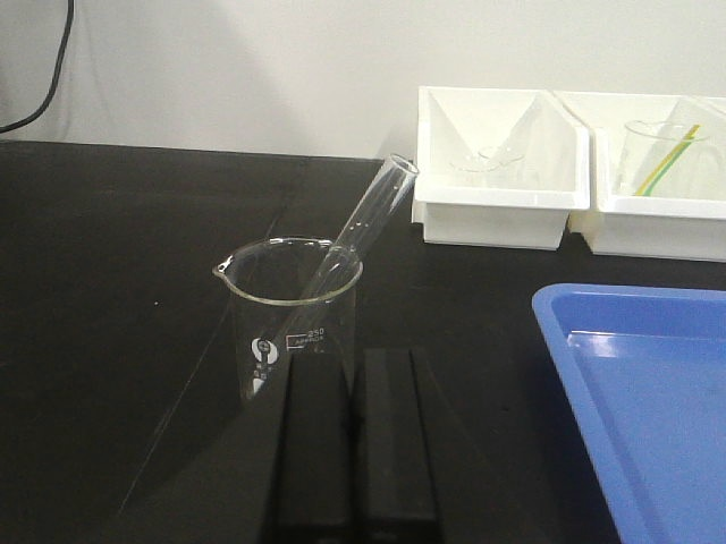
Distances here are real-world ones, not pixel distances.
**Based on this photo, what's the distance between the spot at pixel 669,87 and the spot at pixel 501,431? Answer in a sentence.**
I'd say 23.1 inches.

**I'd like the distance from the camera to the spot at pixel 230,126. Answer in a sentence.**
Its depth is about 30.6 inches.

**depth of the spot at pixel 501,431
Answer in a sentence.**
It's roughly 13.3 inches from the lens.

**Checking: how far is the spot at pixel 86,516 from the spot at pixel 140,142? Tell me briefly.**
Close to 24.1 inches.

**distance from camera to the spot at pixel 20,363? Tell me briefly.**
Somewhere near 15.3 inches.

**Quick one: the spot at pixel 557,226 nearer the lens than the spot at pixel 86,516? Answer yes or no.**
No

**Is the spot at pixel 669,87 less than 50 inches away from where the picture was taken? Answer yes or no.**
Yes

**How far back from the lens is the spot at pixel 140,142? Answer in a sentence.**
I'd estimate 31.6 inches.

